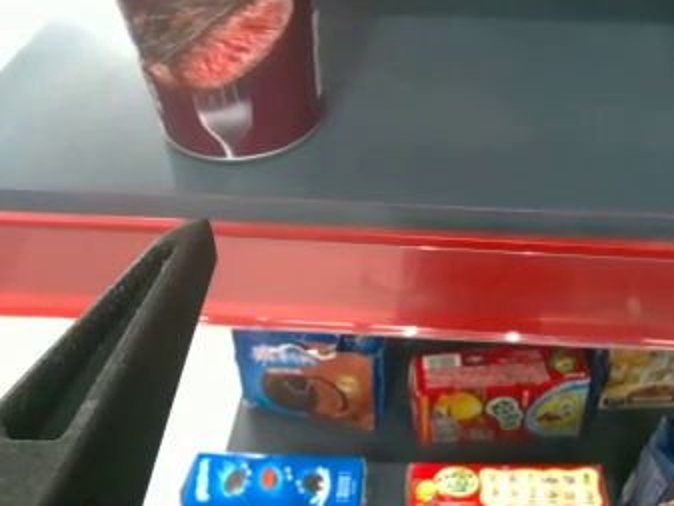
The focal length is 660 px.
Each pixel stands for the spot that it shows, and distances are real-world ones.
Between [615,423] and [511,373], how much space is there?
4.60 inches

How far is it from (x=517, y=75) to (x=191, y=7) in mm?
132

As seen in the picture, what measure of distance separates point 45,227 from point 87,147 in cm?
3.6

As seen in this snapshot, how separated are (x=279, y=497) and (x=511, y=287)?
0.282 meters

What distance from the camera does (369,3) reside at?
31.5cm

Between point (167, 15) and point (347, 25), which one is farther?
point (347, 25)

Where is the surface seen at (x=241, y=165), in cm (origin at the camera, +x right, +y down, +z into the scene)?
(-3.3, -3.1, 23.7)

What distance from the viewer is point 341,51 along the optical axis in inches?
11.25

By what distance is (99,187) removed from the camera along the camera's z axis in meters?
0.234

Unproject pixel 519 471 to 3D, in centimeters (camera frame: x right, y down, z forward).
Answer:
(12.3, 14.7, 42.4)

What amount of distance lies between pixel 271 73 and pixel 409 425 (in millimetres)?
372

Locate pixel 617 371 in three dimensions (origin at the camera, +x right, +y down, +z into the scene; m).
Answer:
(0.221, 0.093, 0.490)

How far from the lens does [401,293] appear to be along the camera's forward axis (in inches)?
8.66

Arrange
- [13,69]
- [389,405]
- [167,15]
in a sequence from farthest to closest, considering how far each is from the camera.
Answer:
[389,405]
[13,69]
[167,15]

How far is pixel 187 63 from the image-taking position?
216mm

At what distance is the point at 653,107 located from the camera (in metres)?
0.244

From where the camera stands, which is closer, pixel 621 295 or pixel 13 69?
pixel 621 295

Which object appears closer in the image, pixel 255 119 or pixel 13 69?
pixel 255 119

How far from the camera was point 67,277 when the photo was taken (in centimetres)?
23.9

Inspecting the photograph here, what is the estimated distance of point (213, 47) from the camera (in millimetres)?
211

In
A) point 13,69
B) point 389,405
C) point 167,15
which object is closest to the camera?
point 167,15

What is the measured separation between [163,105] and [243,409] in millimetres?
363

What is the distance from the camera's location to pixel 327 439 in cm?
52.3
